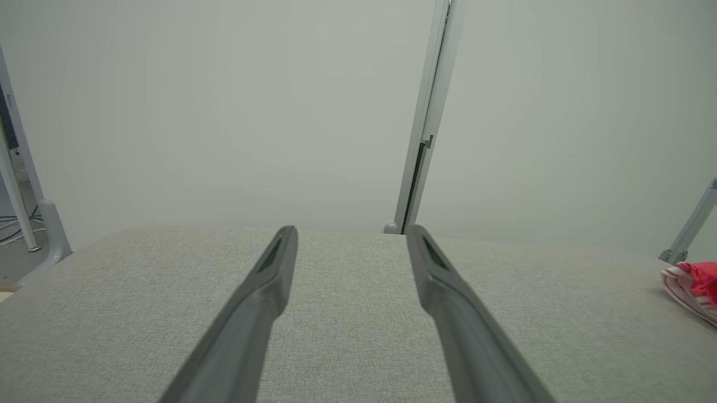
[request] Next, the distance between point <438, 69> and point <322, 318>.
A) 394 millimeters
B) 245 millimeters
C) 1016 millimeters
D) 632 millimeters
[reply] D
[request] Next, the distance between point <73, 111> and point <507, 204>.
A) 458 millimeters
B) 1767 millimeters
C) 719 millimeters
D) 1127 millimeters
[reply] D
[request] Next, the distance between point <224, 123> and point <165, 64>.
A) 797 millimeters
B) 167 millimeters
C) 282 millimeters
D) 474 millimeters
[reply] B
[request] Checking: how far is point <165, 64> from my camera right now?
A) 2178 millimeters
B) 298 millimeters
C) 579 millimeters
D) 1123 millimeters
[reply] C
[request] Is the gap between the camera and point <322, 318> smaller than 400 millimeters?
A) No
B) Yes
[reply] B
[request] What's farther from the viewpoint: point <507, 204> or point <521, 106>?
A) point <507, 204>
B) point <521, 106>
[reply] A
